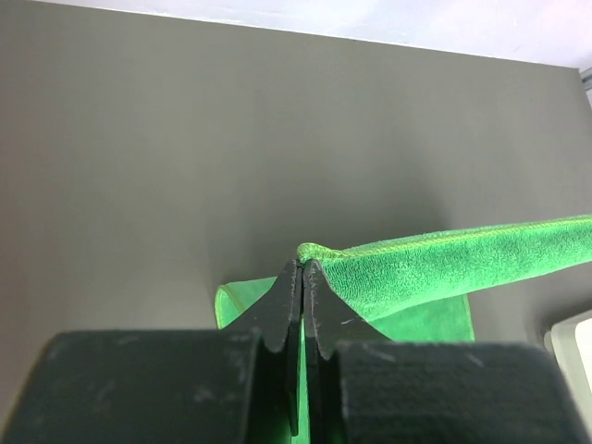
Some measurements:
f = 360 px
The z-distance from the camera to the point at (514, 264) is 23cm.
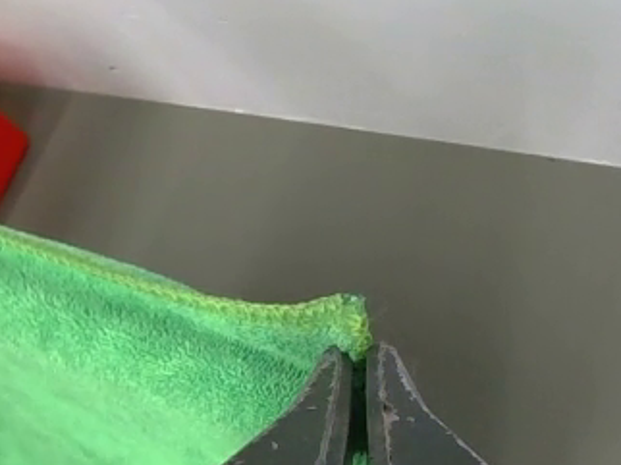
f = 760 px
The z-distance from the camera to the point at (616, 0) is 31cm.
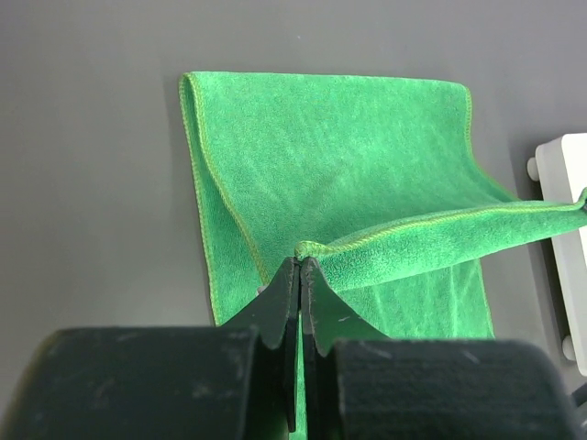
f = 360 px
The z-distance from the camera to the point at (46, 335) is 21cm.
